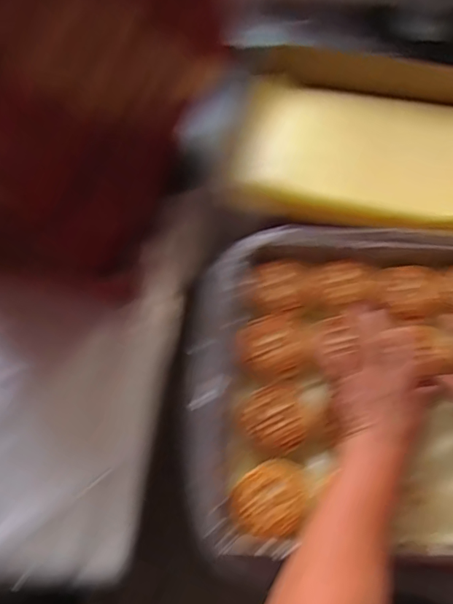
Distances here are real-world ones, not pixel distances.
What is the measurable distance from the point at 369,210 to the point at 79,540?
0.61 meters

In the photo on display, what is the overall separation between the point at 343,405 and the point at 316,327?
0.13 metres

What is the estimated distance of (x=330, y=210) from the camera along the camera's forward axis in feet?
2.21

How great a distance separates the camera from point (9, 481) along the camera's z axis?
63.4 cm

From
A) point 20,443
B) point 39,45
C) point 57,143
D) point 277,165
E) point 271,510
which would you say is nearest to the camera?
point 271,510

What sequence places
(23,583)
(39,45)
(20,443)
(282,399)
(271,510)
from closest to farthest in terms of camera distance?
(271,510)
(282,399)
(23,583)
(20,443)
(39,45)

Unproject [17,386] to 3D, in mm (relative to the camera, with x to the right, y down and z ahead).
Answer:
(-302, 131, 698)

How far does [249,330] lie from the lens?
0.54 m

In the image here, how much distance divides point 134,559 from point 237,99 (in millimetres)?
815

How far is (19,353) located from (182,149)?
0.41 metres

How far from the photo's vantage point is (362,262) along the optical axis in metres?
0.57

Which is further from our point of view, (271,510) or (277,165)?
(277,165)

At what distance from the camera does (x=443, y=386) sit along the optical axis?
47.6 cm

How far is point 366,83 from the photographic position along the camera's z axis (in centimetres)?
89.5

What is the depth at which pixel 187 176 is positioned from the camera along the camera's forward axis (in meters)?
0.82

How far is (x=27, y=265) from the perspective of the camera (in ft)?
2.47

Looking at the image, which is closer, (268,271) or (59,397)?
(268,271)

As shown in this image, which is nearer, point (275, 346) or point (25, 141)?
point (275, 346)

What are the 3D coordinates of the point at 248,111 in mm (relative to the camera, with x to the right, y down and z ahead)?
(51, -348, 944)

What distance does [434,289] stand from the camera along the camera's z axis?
53.9 centimetres

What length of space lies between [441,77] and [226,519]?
2.690ft

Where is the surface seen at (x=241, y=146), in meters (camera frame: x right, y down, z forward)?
(0.040, -0.298, 0.981)

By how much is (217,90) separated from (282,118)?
131mm
